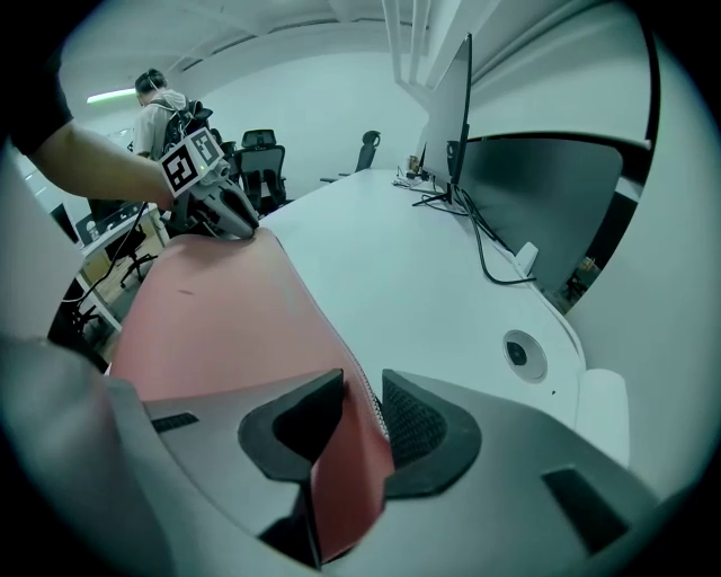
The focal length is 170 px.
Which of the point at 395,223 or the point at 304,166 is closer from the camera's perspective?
the point at 395,223

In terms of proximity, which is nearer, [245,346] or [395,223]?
[245,346]

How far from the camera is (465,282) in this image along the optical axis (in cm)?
22.8

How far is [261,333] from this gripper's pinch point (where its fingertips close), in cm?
9.5

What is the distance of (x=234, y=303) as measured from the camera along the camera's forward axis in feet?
0.514

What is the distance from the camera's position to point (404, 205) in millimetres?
513

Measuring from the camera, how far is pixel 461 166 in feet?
0.993

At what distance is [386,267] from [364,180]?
868 millimetres

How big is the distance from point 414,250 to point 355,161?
2.694m

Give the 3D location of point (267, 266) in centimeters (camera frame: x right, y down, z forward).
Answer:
(-13.4, -2.8, 21.8)

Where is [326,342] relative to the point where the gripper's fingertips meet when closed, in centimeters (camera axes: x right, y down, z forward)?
(-2.6, -0.3, 3.9)

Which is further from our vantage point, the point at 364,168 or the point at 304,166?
the point at 304,166

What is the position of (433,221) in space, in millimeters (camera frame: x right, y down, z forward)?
(186, -174, 417)

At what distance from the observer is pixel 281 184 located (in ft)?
5.559

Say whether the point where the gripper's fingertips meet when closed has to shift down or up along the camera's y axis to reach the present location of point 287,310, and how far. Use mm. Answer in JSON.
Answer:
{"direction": "up", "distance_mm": 28}

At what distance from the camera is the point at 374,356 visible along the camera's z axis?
5.57 inches

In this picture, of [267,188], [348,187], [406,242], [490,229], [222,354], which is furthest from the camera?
[267,188]

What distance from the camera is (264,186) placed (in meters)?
1.530

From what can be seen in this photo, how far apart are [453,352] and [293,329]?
0.153 m

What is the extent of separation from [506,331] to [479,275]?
0.361 ft

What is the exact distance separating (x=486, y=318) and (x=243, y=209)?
1.395 feet

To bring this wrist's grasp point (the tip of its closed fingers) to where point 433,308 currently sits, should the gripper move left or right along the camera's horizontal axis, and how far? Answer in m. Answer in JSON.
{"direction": "right", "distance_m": 0.088}

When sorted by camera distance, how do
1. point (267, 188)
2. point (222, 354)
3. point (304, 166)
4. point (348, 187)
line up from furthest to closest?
point (304, 166) > point (267, 188) > point (348, 187) > point (222, 354)

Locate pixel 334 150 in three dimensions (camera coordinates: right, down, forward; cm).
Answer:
(-44.7, -208.6, 216.3)

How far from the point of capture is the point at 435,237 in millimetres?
338

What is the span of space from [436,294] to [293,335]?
0.171 m

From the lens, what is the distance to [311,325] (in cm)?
15.6
